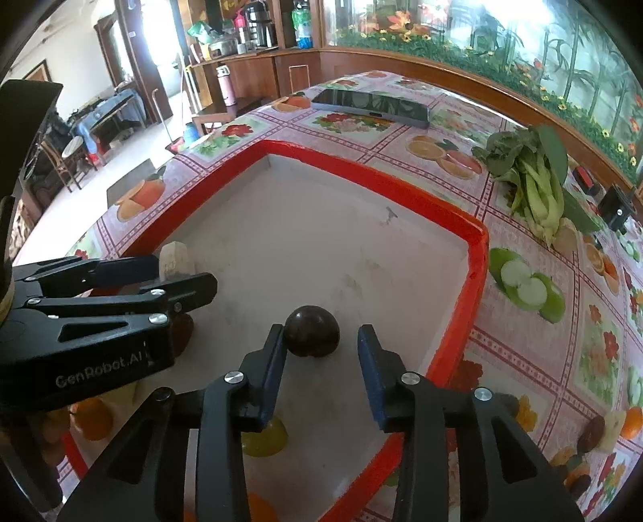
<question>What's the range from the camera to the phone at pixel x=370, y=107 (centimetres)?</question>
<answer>27.3cm</answer>
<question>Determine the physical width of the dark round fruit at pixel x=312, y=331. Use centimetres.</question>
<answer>2.7cm</answer>
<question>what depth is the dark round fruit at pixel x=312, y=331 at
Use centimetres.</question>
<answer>11.0cm</answer>
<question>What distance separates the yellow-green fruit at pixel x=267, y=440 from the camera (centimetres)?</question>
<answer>8.7cm</answer>
